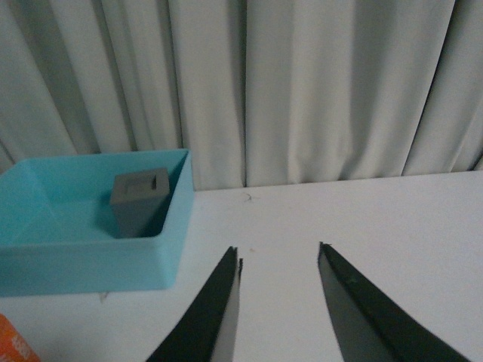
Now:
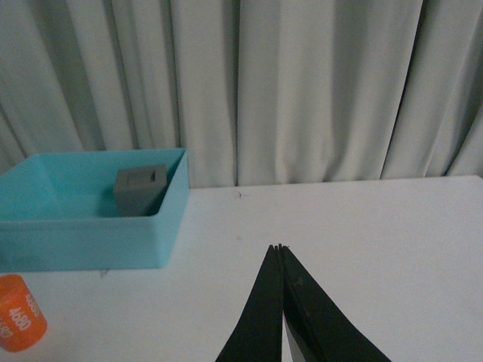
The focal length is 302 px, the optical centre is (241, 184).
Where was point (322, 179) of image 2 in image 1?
[339, 177]
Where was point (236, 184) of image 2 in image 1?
[245, 185]
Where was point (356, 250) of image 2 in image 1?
[383, 262]
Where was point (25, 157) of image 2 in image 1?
[12, 162]
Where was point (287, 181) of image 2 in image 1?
[301, 180]
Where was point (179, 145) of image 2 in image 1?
[182, 144]
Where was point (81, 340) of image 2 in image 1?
out of view
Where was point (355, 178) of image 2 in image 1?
[374, 175]
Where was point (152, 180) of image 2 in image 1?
[153, 188]
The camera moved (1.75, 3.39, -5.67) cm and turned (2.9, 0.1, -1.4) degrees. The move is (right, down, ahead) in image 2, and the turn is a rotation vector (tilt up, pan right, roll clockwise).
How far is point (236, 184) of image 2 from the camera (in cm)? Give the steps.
Match in image 1: (245, 185)
Lens distortion: small
Corrected for the turn = (245, 185) rotated by (-2.9, -0.1, 1.4) degrees = (244, 200)
Shift in y = 200 - 184 = 16 px
Pixels from centre = 200 - 184 = 16 px
Depth = (focal length · move down - pixels from centre · move ahead) / shift = (302 · 3.39 - 16 · (-5.67)) / 16 = (1023.78 - (-90.72)) / 16 = 1114.5 / 16 = 69.7 cm
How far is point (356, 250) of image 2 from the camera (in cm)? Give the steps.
Match in image 1: (383, 262)
Lens distortion: small
Corrected for the turn = (383, 262) rotated by (-2.9, -0.1, 1.4) degrees = (382, 282)
Shift in y = 282 - 250 = 32 px
Pixels from centre = 282 - 184 = 98 px
Depth = (focal length · move down - pixels from centre · move ahead) / shift = (302 · 3.39 - 98 · (-5.67)) / 32 = (1023.78 - (-555.66)) / 32 = 1579.44 / 32 = 49.4 cm
